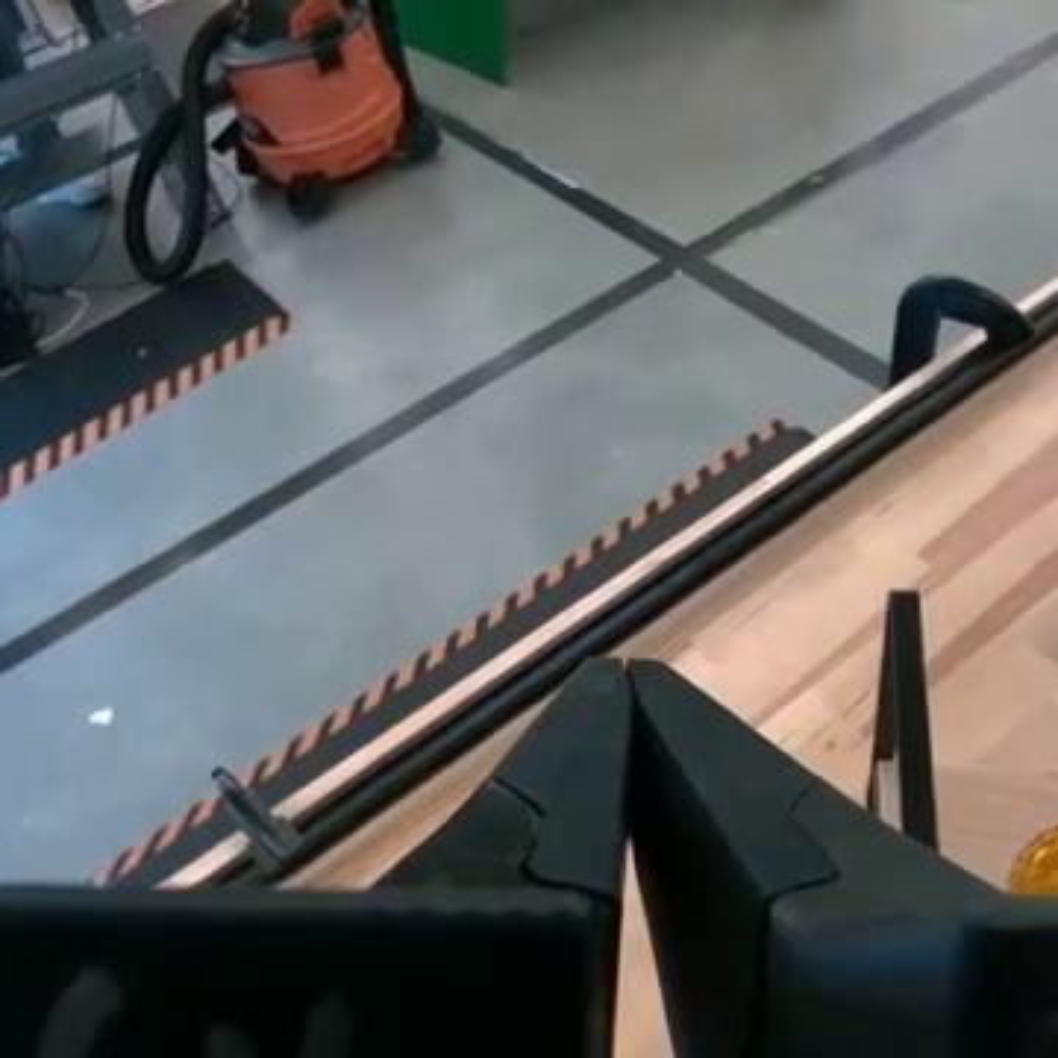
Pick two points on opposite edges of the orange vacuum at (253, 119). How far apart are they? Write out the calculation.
Real size ~ 85.0 cm
Endpoints: (134, 172), (400, 54)
Size in the image = sqrt((400 - 134)**2 + (172 - 54)**2) = 291 px
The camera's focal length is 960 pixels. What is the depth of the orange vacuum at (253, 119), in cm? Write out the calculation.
Distance = focal length * real size / size in the image = 960 * 85.0 / 291 = 280.4 cm
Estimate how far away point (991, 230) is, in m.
2.22
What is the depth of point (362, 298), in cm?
251.5
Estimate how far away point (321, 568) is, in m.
1.89
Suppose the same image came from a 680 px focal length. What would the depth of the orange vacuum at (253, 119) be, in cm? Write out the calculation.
Distance = focal length * real size / size in the image = 680 * 85.0 / 291 = 198.6 cm
